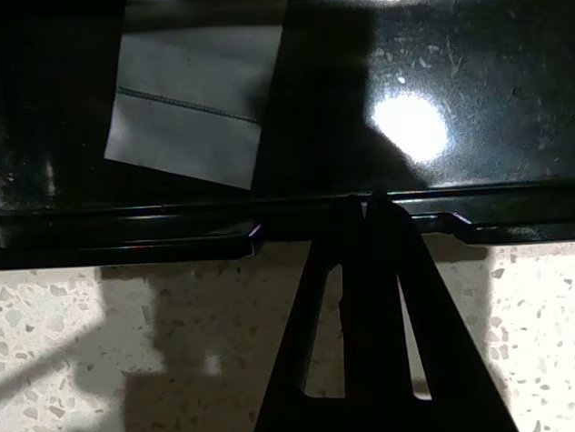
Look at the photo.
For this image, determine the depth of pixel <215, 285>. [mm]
179 millimeters
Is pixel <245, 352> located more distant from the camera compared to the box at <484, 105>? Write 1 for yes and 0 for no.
1
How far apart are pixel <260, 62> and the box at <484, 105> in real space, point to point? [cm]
6.0 centimeters
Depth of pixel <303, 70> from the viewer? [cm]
15.6 centimeters
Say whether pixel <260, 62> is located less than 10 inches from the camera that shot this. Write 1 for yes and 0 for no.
1
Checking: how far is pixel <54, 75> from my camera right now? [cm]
16.2 centimeters
